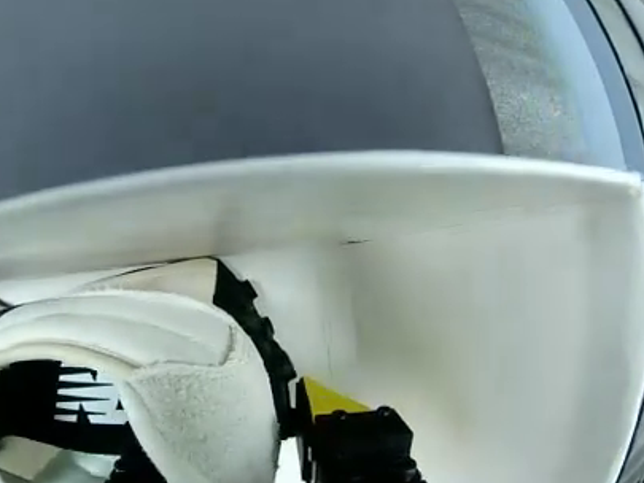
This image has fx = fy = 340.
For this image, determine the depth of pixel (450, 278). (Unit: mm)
About 177 millimeters.
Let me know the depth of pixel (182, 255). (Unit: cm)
About 13.1 centimeters.
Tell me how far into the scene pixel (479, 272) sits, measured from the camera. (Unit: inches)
About 7.2 inches.
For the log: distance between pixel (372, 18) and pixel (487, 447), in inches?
About 11.6 inches.
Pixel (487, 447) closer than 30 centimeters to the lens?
Yes.
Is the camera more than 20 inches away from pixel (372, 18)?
No.
